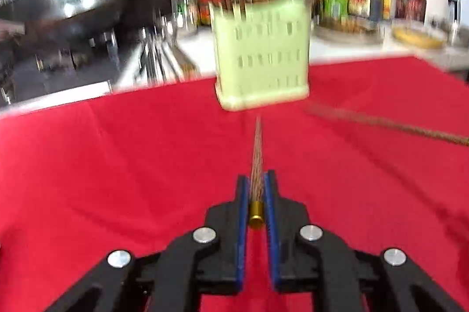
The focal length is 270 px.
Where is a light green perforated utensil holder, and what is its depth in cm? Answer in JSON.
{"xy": [262, 52], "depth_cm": 36.4}
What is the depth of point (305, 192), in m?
0.25
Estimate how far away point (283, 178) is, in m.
0.27
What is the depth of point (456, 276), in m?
0.15
